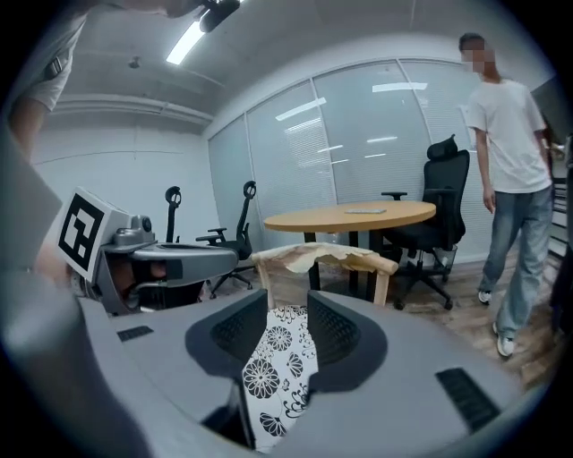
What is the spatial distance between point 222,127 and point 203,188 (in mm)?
1195

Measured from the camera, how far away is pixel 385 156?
41.25 inches

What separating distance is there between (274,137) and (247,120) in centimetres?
65.0

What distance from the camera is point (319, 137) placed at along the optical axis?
132.6 centimetres

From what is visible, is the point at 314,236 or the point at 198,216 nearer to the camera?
the point at 314,236

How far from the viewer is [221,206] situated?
2.398 m

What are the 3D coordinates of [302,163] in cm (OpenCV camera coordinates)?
(18.1, -74.5, 149.9)

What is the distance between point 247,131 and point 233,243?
5.499 ft

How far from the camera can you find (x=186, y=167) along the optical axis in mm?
2055

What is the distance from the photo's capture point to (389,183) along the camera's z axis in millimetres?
1093

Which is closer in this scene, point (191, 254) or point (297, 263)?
point (191, 254)

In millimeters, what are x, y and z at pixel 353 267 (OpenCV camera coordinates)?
(163, 100, 304)

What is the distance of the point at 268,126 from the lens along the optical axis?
1588 mm

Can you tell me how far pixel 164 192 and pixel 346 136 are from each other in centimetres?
275.6

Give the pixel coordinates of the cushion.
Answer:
(278, 359)

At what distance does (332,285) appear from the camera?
46.40 inches

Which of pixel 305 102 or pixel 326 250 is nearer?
pixel 326 250

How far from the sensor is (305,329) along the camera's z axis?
13.20 inches
